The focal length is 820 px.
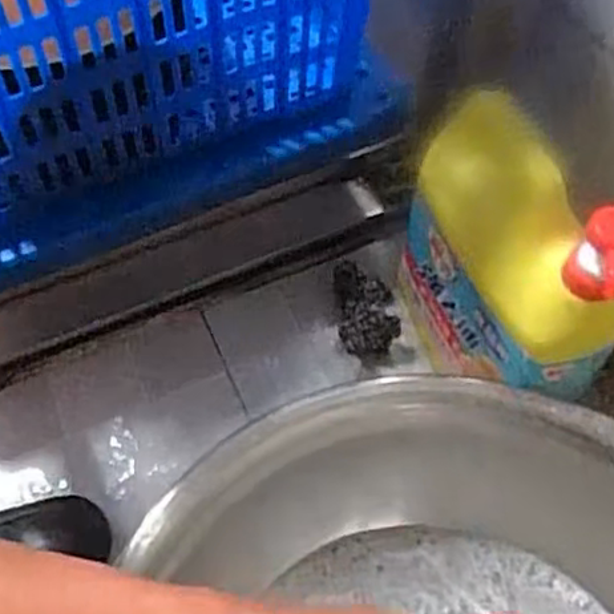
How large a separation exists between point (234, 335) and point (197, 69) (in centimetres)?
28.4

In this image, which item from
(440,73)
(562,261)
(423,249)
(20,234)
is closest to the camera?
(562,261)

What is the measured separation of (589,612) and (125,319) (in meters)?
0.425

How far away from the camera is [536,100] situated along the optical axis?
0.753m

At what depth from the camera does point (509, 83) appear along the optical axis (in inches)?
29.98

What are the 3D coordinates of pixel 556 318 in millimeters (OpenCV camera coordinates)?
(157, 3, 555)

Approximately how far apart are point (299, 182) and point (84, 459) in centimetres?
31.4

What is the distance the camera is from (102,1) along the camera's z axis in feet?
1.537

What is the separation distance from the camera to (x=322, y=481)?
62.3 centimetres

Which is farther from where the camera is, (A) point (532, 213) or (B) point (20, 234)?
(B) point (20, 234)

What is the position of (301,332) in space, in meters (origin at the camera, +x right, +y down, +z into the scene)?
(-0.007, 0.020, 0.778)

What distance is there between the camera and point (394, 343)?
75.6cm

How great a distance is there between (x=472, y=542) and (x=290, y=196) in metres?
0.328

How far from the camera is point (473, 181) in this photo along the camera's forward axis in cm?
58.4

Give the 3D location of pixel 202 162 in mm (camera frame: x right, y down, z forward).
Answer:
(-82, -114, 635)

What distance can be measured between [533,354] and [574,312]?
0.047 m

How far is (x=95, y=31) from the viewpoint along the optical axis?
486 mm

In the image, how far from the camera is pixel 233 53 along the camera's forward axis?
57.5 cm

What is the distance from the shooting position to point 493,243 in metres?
0.579

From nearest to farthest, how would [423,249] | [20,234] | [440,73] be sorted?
[20,234]
[423,249]
[440,73]

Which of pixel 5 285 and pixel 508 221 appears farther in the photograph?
pixel 5 285

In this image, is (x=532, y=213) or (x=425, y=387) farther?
(x=425, y=387)

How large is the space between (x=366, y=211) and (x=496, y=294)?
0.756 feet
